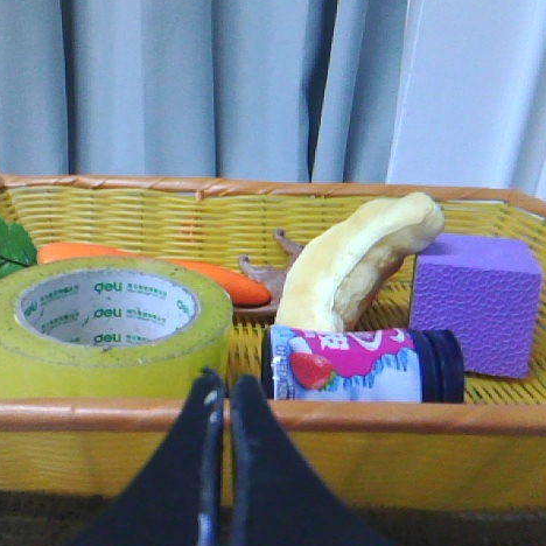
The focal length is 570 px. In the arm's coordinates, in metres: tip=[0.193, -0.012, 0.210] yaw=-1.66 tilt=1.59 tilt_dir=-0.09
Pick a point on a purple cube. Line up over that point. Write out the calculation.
Purple cube: at (478, 284)
Spot straight below the gripper: below the picture
Offset right in the picture ≈ 0.133 m
Offset up in the picture ≈ 0.173 m
Picture right, in the arm's axes = (cos(yaw), sin(yaw)) = (cos(-1.66), sin(-1.66)) = (-0.089, -0.996)
Picture up, in the arm's axes = (-sin(yaw), cos(yaw)) = (0.996, -0.089)
Move = offset right × picture right + offset up × picture up = 0.133 × (-0.089, -0.996) + 0.173 × (0.996, -0.089) = (0.160, -0.148) m
Goal = tip + move = (0.193, -0.012) + (0.160, -0.148) = (0.353, -0.160) m
Distance to move = √(0.160² + (-0.148)²) = 0.218 m
Lined up before the move (within 0.02 m)? 0.218 ≥ 0.02, so no
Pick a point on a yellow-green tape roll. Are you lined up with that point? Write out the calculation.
Yellow-green tape roll: at (89, 326)
Spot straight below the gripper: below the picture
Offset right in the picture ≈ -0.069 m
Offset up in the picture ≈ 0.174 m
Picture right, in the arm's axes = (cos(yaw), sin(yaw)) = (cos(-1.66), sin(-1.66)) = (-0.089, -0.996)
Picture up, in the arm's axes = (-sin(yaw), cos(yaw)) = (0.996, -0.089)
Move = offset right × picture right + offset up × picture up = -0.069 × (-0.089, -0.996) + 0.174 × (0.996, -0.089) = (0.179, 0.053) m
Goal = tip + move = (0.193, -0.012) + (0.179, 0.053) = (0.372, 0.041) m
Distance to move = √(0.179² + 0.053²) = 0.187 m
Lined up (within 0.02 m)? 0.187 ≥ 0.02, so no
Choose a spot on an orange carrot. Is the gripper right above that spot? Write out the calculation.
Orange carrot: at (247, 293)
Spot straight below the gripper: below the picture
Offset right in the picture ≈ 0.018 m
Offset up in the picture ≈ 0.224 m
Picture right, in the arm's axes = (cos(yaw), sin(yaw)) = (cos(-1.66), sin(-1.66)) = (-0.089, -0.996)
Picture up, in the arm's axes = (-sin(yaw), cos(yaw)) = (0.996, -0.089)
Move = offset right × picture right + offset up × picture up = 0.018 × (-0.089, -0.996) + 0.224 × (0.996, -0.089) = (0.222, -0.038) m
Goal = tip + move = (0.193, -0.012) + (0.222, -0.038) = (0.415, -0.050) m
Distance to move = √(0.222² + (-0.038)²) = 0.225 m
Lined up (within 0.02 m)? 0.225 ≥ 0.02, so no
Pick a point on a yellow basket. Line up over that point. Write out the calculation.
Yellow basket: at (512, 448)
Spot straight below the gripper: below the picture
Offset right in the picture ≈ 0.088 m
Offset up in the picture ≈ 0.045 m
Picture right, in the arm's axes = (cos(yaw), sin(yaw)) = (cos(-1.66), sin(-1.66)) = (-0.089, -0.996)
Picture up, in the arm's axes = (-sin(yaw), cos(yaw)) = (0.996, -0.089)
Move = offset right × picture right + offset up × picture up = 0.088 × (-0.089, -0.996) + 0.045 × (0.996, -0.089) = (0.037, -0.092) m
Goal = tip + move = (0.193, -0.012) + (0.037, -0.092) = (0.230, -0.104) m
Distance to move = √(0.037² + (-0.092)²) = 0.099 m
Lined up before the move (within 0.02 m)? 0.099 ≥ 0.02, so no
